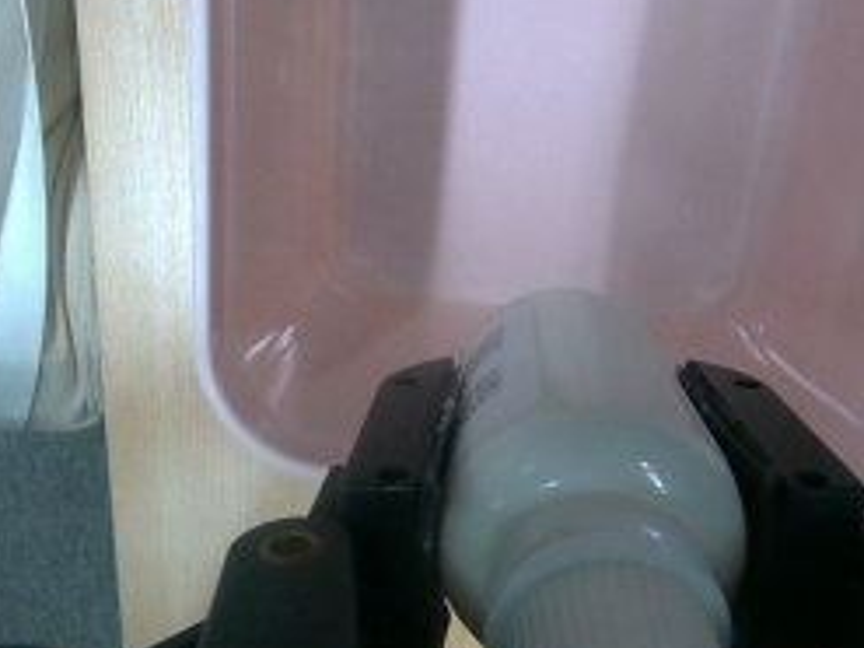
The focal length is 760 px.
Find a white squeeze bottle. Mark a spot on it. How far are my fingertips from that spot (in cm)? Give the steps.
Where the fingertips would meet: at (551, 450), depth: about 11.2 cm
White squeeze bottle: at (592, 523), depth: about 7.1 cm
Forward = object depth - fingertip depth = 7.1 - 11.2 = -4.1 cm
Right of the fingertips: about 0.1 cm
Down from the fingertips: about 0.4 cm
Distance = sqrt(forward^2 + right^2 + down^2) = sqrt((-4.1)^2 + 0.1^2 + 0.4^2) = 4.1 cm
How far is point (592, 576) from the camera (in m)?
0.067
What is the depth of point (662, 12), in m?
0.237
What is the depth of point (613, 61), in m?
0.242
